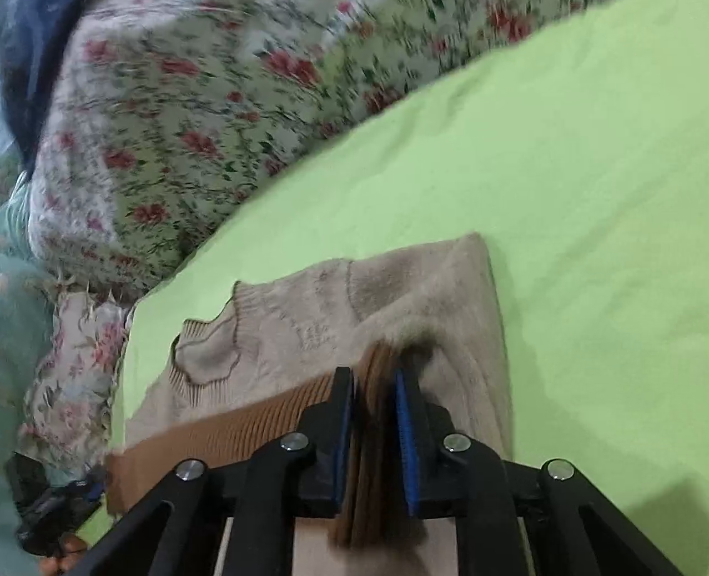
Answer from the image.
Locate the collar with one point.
204,351
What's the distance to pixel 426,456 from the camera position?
7.4 centimeters
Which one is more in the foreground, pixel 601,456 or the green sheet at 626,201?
pixel 601,456
